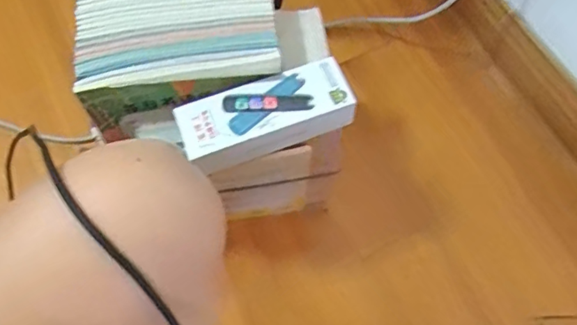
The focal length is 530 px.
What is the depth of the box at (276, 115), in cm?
54.5
